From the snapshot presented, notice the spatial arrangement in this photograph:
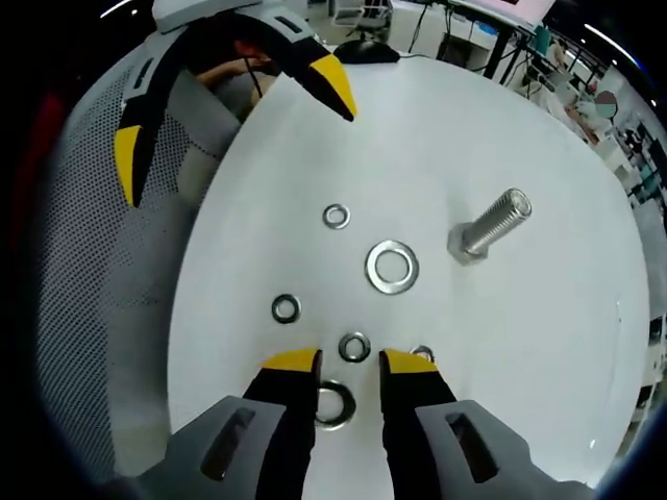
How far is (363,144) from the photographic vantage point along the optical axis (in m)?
0.179

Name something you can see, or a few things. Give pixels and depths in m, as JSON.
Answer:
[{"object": "small washers", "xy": [287, 306], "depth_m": 0.134}, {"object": "large washer", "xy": [393, 267], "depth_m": 0.142}]

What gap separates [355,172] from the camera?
16.8cm

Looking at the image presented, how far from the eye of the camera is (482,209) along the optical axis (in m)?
0.159

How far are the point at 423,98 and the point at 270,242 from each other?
249 millimetres

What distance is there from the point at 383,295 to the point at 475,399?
107 mm

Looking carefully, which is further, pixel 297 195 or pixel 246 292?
pixel 297 195

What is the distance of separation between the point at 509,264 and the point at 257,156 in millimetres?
235

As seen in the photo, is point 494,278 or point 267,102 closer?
point 494,278

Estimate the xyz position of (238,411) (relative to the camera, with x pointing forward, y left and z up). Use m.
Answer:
(0.054, 0.035, -0.053)

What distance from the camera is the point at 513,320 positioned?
0.421 ft

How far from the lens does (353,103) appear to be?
0.386ft

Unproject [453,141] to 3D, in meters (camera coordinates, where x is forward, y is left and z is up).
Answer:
(0.185, -0.116, 0.118)

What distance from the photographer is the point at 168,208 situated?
6.15 inches

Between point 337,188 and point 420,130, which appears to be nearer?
point 337,188

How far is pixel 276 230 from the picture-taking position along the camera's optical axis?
15.2cm

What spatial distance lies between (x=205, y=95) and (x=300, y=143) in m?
0.119

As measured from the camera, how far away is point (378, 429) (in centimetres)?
10.8
